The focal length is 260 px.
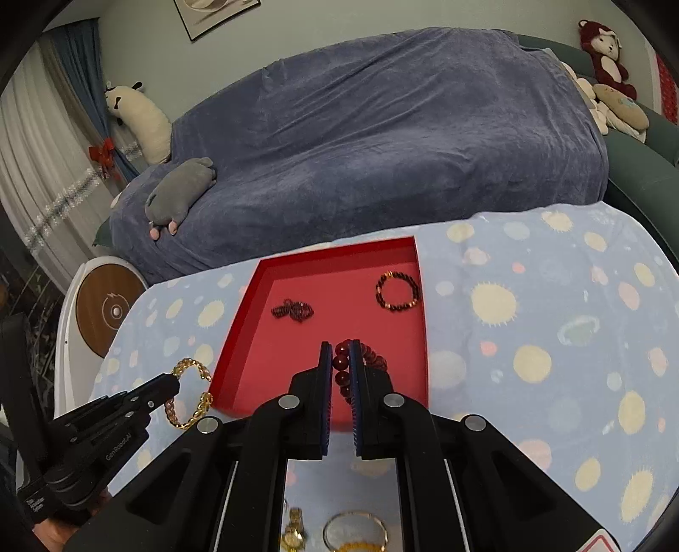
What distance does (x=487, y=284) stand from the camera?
1.010 feet

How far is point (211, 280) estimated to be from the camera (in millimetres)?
516

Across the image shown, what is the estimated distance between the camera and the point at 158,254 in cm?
99.6

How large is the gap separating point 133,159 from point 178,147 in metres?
0.44

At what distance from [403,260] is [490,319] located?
15.3 centimetres

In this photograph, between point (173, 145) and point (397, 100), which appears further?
point (173, 145)

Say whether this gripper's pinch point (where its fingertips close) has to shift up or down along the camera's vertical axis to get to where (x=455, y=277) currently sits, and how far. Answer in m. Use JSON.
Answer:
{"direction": "up", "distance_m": 0.047}

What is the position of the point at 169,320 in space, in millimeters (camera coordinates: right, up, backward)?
(-360, -73, -465)

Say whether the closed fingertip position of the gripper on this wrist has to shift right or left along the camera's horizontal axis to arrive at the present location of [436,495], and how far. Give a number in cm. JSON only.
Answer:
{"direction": "right", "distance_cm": 1.9}

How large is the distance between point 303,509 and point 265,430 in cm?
22.5

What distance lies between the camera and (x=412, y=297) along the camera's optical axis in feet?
1.09

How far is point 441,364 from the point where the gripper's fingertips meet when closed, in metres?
0.18

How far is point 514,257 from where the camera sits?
321mm

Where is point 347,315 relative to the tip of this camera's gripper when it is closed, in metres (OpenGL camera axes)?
(0.008, -0.002, -0.217)

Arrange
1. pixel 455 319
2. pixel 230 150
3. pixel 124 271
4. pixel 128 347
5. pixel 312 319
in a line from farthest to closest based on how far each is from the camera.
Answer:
1. pixel 230 150
2. pixel 124 271
3. pixel 128 347
4. pixel 312 319
5. pixel 455 319

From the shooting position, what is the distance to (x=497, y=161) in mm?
673

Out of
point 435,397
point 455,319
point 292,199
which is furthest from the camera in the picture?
point 292,199

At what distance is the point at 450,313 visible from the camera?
299 millimetres

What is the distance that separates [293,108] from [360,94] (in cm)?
31.5

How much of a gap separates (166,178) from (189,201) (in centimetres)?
20.3

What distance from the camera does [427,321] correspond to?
0.30 metres

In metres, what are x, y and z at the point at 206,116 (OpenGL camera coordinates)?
(-0.775, 0.977, -1.139)

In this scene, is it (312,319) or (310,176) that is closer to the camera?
(312,319)

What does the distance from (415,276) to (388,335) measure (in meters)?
0.10

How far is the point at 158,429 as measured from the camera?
290 mm

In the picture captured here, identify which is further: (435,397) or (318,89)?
(318,89)

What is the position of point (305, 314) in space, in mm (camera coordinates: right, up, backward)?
(-49, -40, -361)
